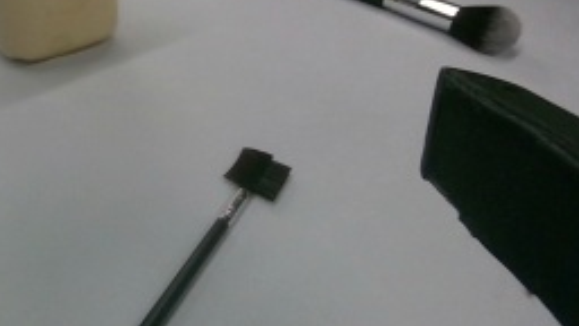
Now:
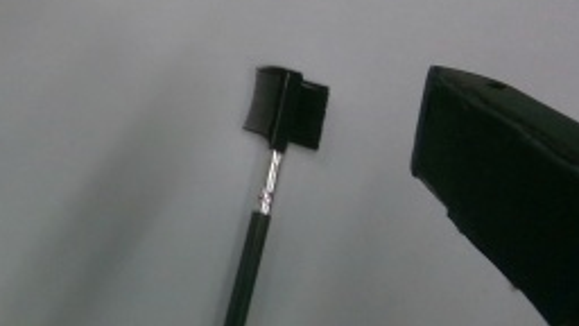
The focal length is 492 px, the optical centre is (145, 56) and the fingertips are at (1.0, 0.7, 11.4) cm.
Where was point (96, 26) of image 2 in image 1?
[143, 109]
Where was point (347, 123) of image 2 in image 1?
[301, 192]
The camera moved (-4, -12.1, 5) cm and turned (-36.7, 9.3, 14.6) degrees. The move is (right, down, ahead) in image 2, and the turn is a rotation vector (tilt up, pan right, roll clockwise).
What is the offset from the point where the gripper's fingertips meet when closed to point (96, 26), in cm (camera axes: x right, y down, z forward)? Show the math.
Match in image 1: (143, 109)
Lens distortion: small
Without the rotation = (143, 109) rotated by (36.7, -9.3, -14.6) degrees = (23, -222)
Disparity in y = -222 - 26 = -248 px
Pixels from centre = -222 - 56 = -278 px
Depth = (focal length · move down - pixels from centre · move ahead) / disparity = (492 · (-12.1) - (-278) · 5) / (-248) = (-5953.2 - (-1390)) / (-248) = -4563.2 / (-248) = 18.4 cm
Right of the camera = (x - centre x) · depth / focal length = (96 - 145) · 18.4 / 492 = -1.8 cm
Down from the camera = (y - centre y) · depth / focal length = (26 - 56) · 18.4 / 492 = -1.1 cm
From the fingertips = (right, down, depth) - fingertips = (-1.8, -1.1, 18.4) - (1.0, 0.7, 11.4) = (-2.8, -1.8, 7.0) cm
Between the fingers? no
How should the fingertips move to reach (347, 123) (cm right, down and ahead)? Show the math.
Match in image 1: (301, 192)
Lens distortion: small
Without the rotation = (301, 192) rotated by (36.7, -9.3, -14.6) degrees = (209, -167)
Disparity in y = -167 - 123 = -290 px
Pixels from centre = -167 - 56 = -223 px
Depth = (focal length · move down - pixels from centre · move ahead) / disparity = (492 · (-12.1) - (-223) · 5) / (-290) = (-5953.2 - (-1115)) / (-290) = -4838.2 / (-290) = 16.7 cm
Right of the camera = (x - centre x) · depth / focal length = (347 - 145) · 16.7 / 492 = 6.9 cm
Down from the camera = (y - centre y) · depth / focal length = (123 - 56) · 16.7 / 492 = 2.3 cm
From the fingertips = (right, down, depth) - fingertips = (6.9, 2.3, 16.7) - (1.0, 0.7, 11.4) = (5.9, 1.6, 5.3) cm
Between the fingers? no
